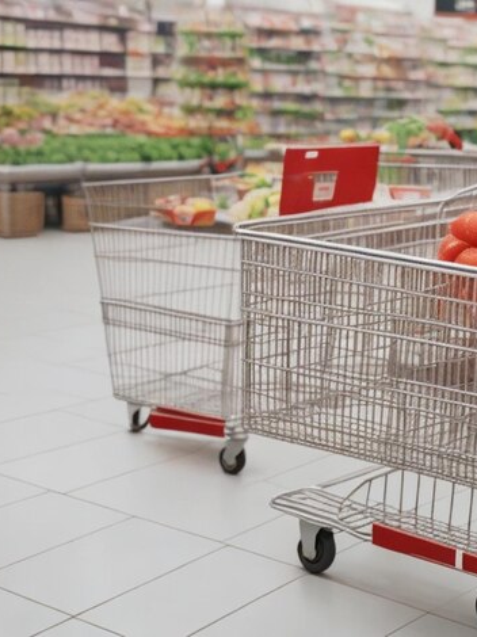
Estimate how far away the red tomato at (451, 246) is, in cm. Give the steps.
Edges: (453, 236), (439, 260)
Actual span ≈ 6.1 cm
Apparent span = √((453 - 439)² + (260 - 236)²) = 28 px
Focal length ≈ 1130 px
Depth = focal length × actual span / apparent span = 1130 × 6.1 / 28 = 246.2 cm
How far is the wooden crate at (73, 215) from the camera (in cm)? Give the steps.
Edges: (75, 195), (75, 232)
Actual span ≈ 30.5 cm
Apparent span = 232 - 195 = 37 px
Depth = focal length × actual span / apparent span = 1130 × 30.5 / 37 = 931.5 cm
